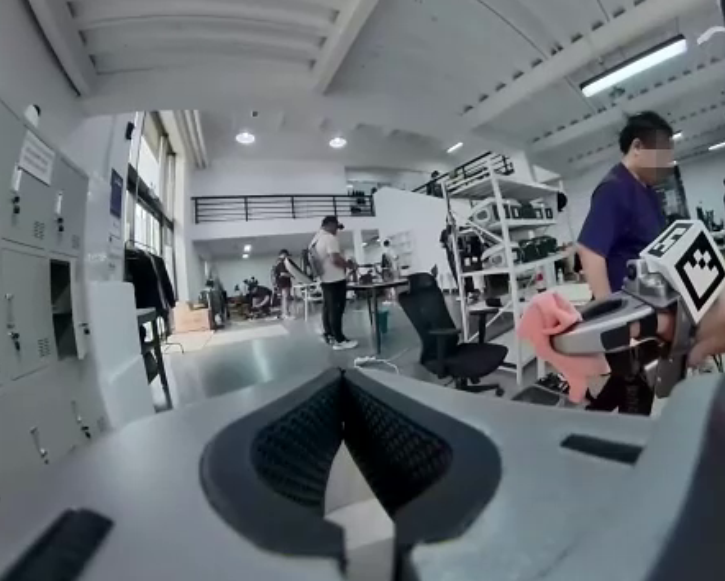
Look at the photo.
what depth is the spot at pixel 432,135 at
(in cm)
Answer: 241.4 cm
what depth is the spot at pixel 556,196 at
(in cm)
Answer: 266.0 cm
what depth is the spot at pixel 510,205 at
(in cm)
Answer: 217.4 cm
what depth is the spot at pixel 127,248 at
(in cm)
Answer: 193.6 cm
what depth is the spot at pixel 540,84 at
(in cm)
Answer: 163.8 cm
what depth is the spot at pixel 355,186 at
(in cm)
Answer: 584.4 cm
